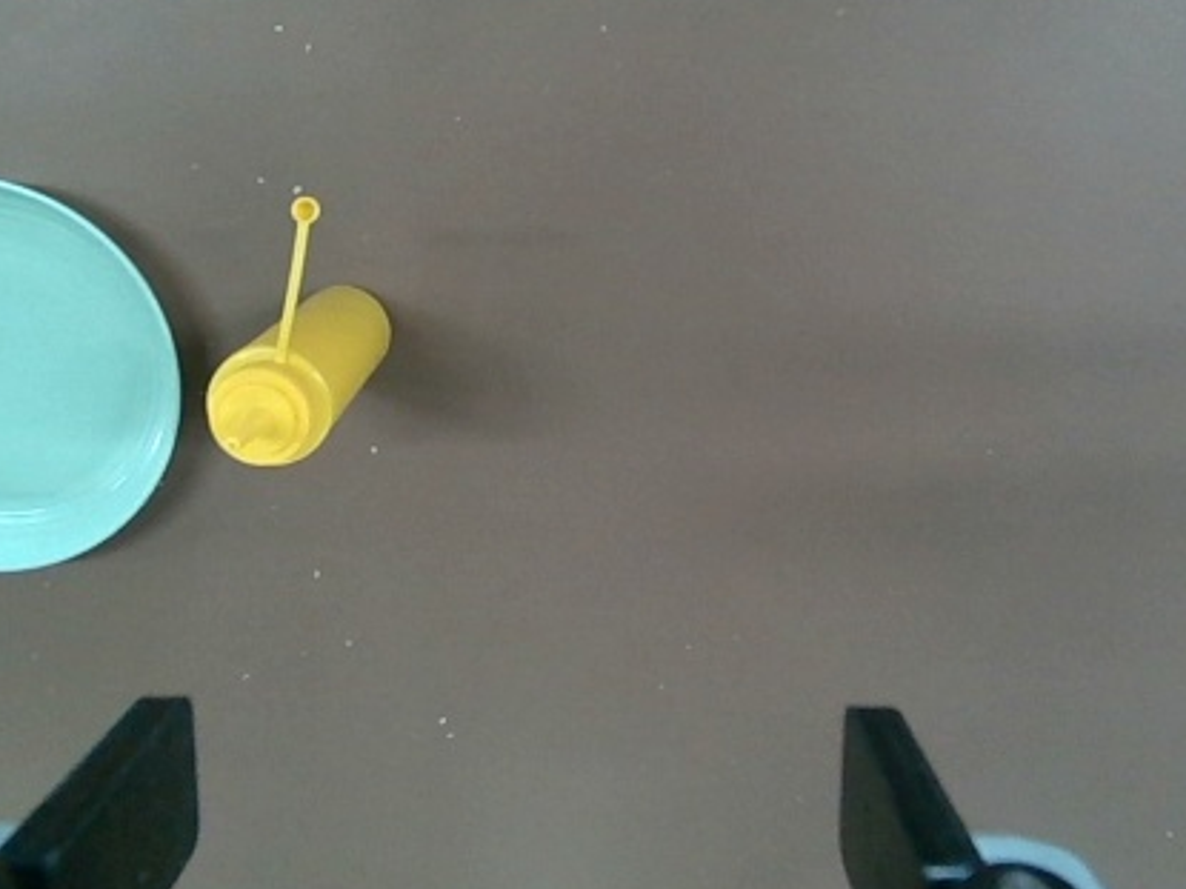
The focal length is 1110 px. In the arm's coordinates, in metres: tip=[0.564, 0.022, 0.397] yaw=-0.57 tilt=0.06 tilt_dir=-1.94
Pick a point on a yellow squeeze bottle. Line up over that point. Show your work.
Yellow squeeze bottle: at (287, 387)
Going straight down, the gripper lands at: (562, 308)
Offset right in the image ≈ -0.101 m
Offset up in the image ≈ -0.005 m
Image right, in the arm's axes = (cos(yaw), sin(yaw)) = (cos(-0.57), sin(-0.57)) = (0.842, -0.540)
Image up, in the arm's axes = (-sin(yaw), cos(yaw)) = (0.540, 0.842)
Move = offset right × image right + offset up × image up = -0.101 × (0.842, -0.540) + (-0.005) × (0.540, 0.842) = (-0.088, 0.050) m
Target = tip + move = (0.564, 0.022) + (-0.088, 0.050) = (0.476, 0.072) m
Distance to move = √((-0.088)² + 0.050²) = 0.101 m
Lined up before the move (within 0.02 m)? 0.101 ≥ 0.02, so no
